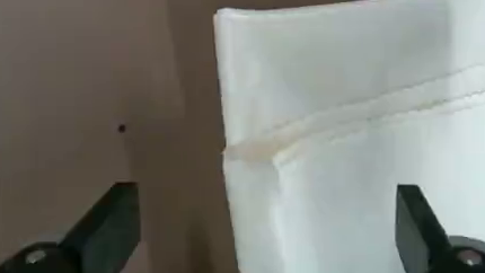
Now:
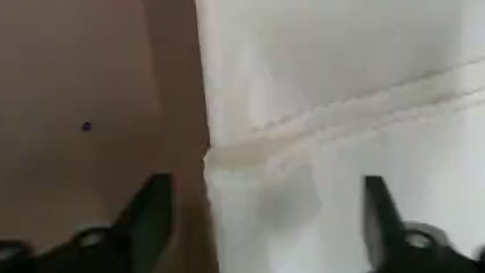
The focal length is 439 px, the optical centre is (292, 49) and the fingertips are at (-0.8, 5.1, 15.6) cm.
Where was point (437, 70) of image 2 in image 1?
[422, 81]
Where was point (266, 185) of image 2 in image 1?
[274, 176]
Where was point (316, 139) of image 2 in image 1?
[318, 138]
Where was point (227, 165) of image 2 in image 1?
[240, 159]
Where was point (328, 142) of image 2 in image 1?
[329, 140]
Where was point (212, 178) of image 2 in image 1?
[229, 169]
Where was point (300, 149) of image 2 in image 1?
[304, 146]
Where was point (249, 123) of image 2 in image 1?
[259, 125]
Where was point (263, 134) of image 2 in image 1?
[271, 135]
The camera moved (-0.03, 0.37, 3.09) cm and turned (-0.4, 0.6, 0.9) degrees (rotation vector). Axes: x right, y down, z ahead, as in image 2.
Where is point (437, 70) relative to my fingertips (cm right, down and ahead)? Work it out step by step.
Same point in image 1: (422, 81)
Lens distortion: small
Corrected for the turn = (422, 81) rotated by (0.4, -0.6, -0.9) degrees = (417, 76)
Parallax in x = 417 − 437 = -20 px
Pixels from centre = 417 − 292 = 125 px
Depth = (focal length × move right − pixels from centre × move ahead) ÷ parallax = (439 × (-0.03) − 125 × 3.09) ÷ (-20) = (-13.17 − 386.25) ÷ (-20) = -399.42 ÷ (-20) = 20.0 cm
Right of the camera = (x − centre x) × depth ÷ focal length = (437 − 292) × 20.0 ÷ 439 = 6.6 cm
Down from the camera = (y − centre y) × depth ÷ focal length = (70 − 49) × 20.0 ÷ 439 = 1.0 cm
Offset = (right, down, depth) − fingertips = (6.6, 1.0, 20.0) − (-0.8, 5.1, 15.6) = (7.4, -4.1, 4.4) cm
Between the fingers? no
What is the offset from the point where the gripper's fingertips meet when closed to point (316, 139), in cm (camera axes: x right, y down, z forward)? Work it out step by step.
Same point in image 1: (318, 138)
Lens distortion: small
Corrected for the turn = (318, 138) rotated by (0.4, -0.6, -0.9) degrees = (315, 134)
Parallax in y = 134 − 139 = -5 px, too small to triangulate
Estimated depth ≈ 17.6 cm
Right of the camera = (x − centre x) × depth ÷ focal length = (316 − 292) × 17.6 ÷ 439 = 1.0 cm
Down from the camera = (y − centre y) × depth ÷ focal length = (139 − 49) × 17.6 ÷ 439 = 3.6 cm
Offset = (right, down, depth) − fingertips = (1.0, 3.6, 17.6) − (-0.8, 5.1, 15.6) = (1.8, -1.5, 2.0) cm
Between the fingers? no
